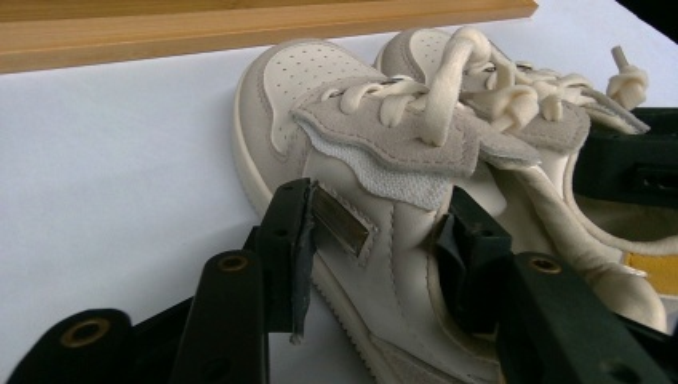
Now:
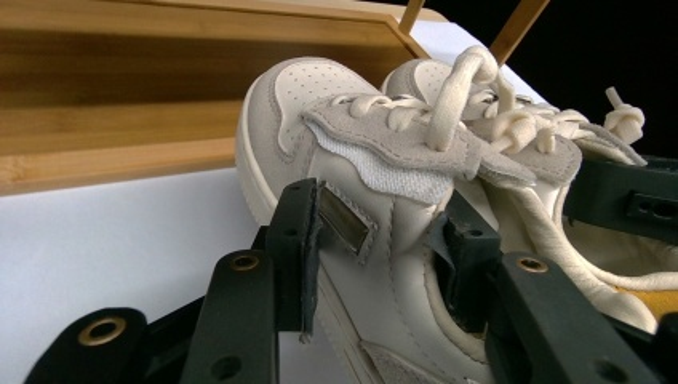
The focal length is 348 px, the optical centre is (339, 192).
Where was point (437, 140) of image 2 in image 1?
moved
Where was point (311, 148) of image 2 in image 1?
moved
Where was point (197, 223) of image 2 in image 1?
[169, 118]
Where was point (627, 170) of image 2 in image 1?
moved
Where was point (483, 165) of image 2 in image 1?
moved
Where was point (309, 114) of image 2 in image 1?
moved
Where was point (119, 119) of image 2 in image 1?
out of view
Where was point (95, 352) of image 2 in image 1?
on the gripper
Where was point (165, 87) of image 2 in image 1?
out of view
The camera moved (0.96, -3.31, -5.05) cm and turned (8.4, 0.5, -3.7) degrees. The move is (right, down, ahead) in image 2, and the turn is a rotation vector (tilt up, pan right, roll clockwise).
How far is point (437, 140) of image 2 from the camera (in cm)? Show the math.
In image 1: it moved, so can't triangulate
Depth by eye ≈ 8.6 cm
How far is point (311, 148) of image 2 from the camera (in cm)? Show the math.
In image 1: it moved, so can't triangulate
Depth by eye ≈ 10.3 cm
